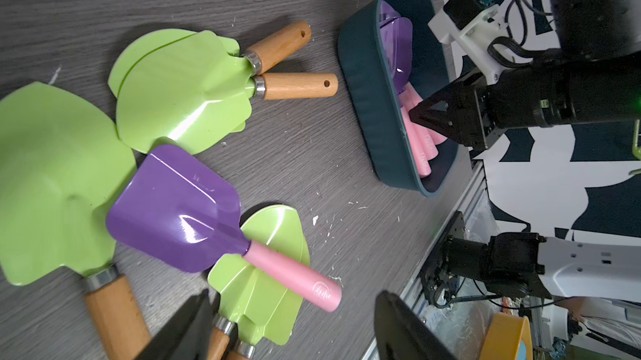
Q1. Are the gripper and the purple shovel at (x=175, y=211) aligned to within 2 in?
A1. no

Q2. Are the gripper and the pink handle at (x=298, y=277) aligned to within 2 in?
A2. no

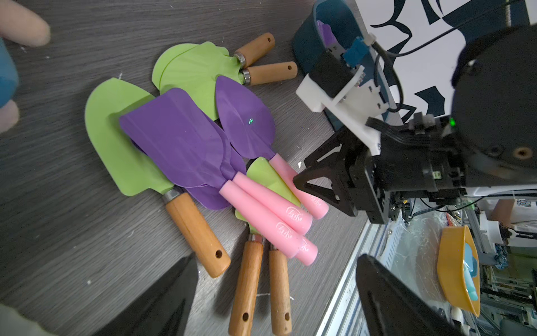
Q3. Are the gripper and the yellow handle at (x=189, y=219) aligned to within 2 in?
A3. no

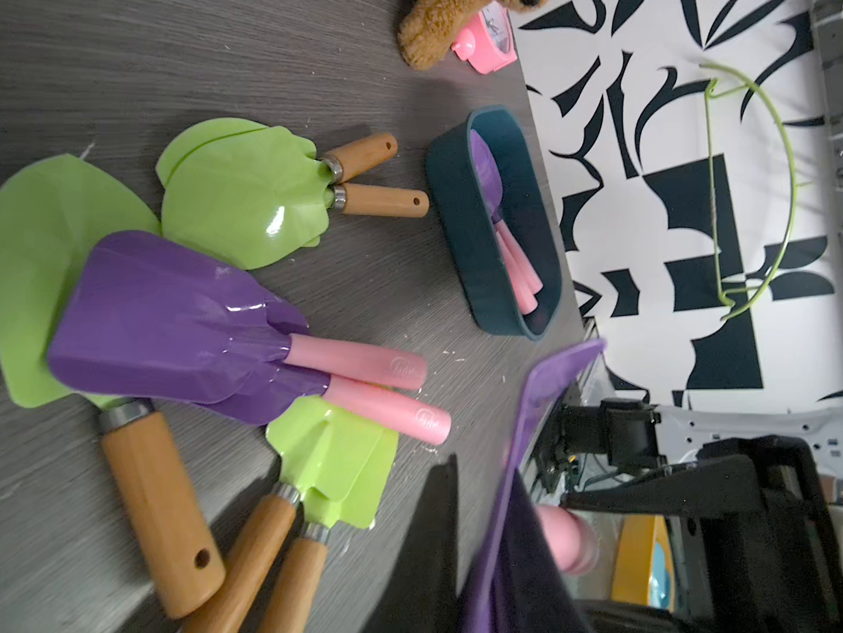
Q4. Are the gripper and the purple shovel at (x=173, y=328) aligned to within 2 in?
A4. no

